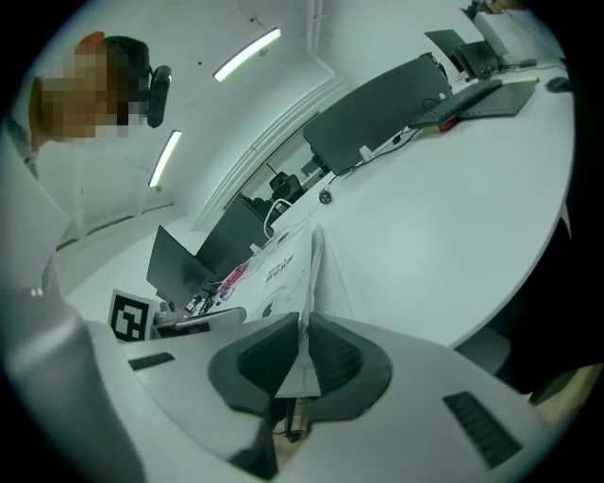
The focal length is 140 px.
distance camera to the spot at (223, 120)	2.38 m
the spot at (223, 120) ↔ the spot at (287, 165) distance	1.93 m
distant one of the spot at (274, 321), the spot at (337, 161)	The spot at (337, 161)
the spot at (287, 165) camera depth	3.51 m
the spot at (314, 341) vs the spot at (183, 228) farther	The spot at (183, 228)
